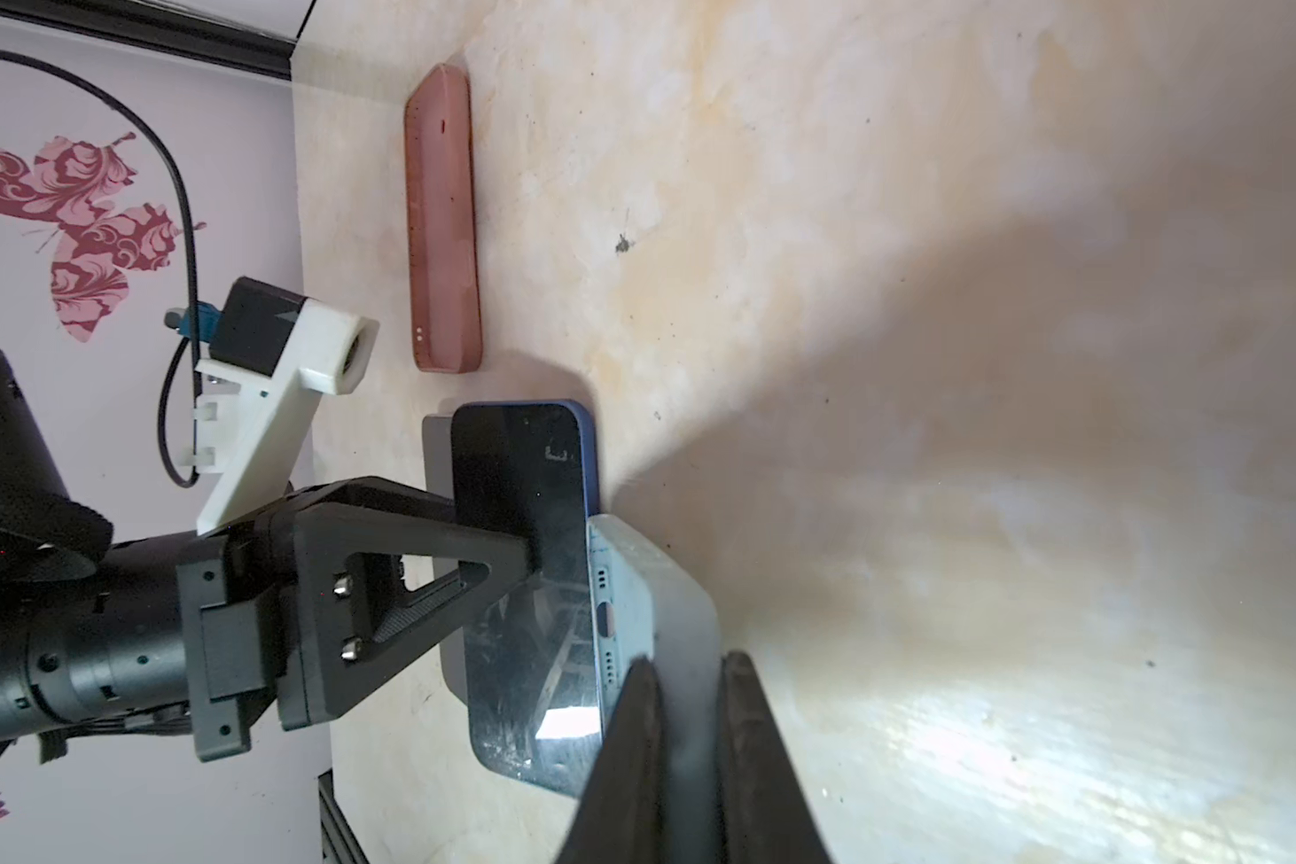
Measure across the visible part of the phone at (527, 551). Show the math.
True size: about 14.9 cm
Opposite edges: (520, 403), (540, 785)
Size in pixels = sqrt((540 - 520)^2 + (785 - 403)^2) = 383 px
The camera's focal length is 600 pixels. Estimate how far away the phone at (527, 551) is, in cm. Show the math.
Distance = focal length * true size / size in pixels = 600 * 14.9 / 383 = 23.3 cm
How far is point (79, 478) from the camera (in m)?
0.54
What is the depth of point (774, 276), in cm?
16.7
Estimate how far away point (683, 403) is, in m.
0.20
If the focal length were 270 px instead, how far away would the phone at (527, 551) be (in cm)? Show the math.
Distance = focal length * true size / size in pixels = 270 * 14.9 / 383 = 10.5 cm
